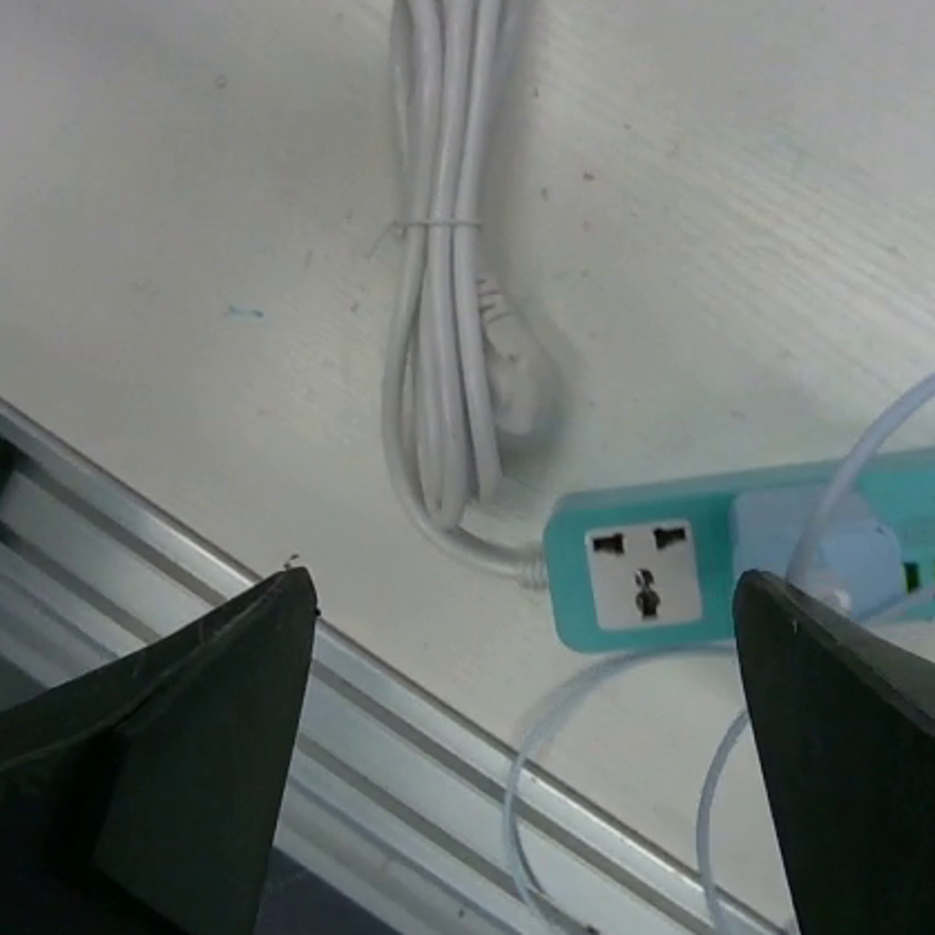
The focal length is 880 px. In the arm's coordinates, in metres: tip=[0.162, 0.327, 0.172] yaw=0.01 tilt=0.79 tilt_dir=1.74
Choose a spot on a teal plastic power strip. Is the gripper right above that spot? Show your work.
Teal plastic power strip: pixel (643, 556)
Going straight down, the gripper lands at: (593, 502)
Gap right in the picture ≈ 0.017 m
Gap up in the picture ≈ -0.016 m
Picture right, in the arm's axes = (cos(yaw), sin(yaw)) = (cos(0.01), sin(0.01)) = (1.000, 0.010)
Picture up, in the arm's axes = (-sin(yaw), cos(yaw)) = (-0.010, 1.000)
Move = gap right · picture right + gap up · picture up = 0.017 · (1.000, 0.010) + (-0.016) · (-0.010, 1.000) = (0.017, -0.016) m
New position = tip + move = (0.162, 0.327) + (0.017, -0.016) = (0.179, 0.311) m
Distance to move = √(0.017² + (-0.016)²) = 0.023 m
Lined up (within 0.02 m)? 0.023 ≥ 0.02, so no
